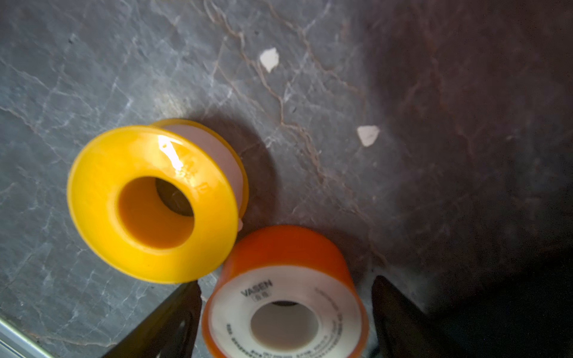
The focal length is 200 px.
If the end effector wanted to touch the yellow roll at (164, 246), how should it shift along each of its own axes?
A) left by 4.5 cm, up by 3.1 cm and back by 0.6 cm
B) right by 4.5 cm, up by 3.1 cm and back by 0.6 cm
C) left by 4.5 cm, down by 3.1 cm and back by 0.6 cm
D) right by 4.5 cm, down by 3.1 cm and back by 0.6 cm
A
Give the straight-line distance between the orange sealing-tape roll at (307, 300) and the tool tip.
1.6 cm.
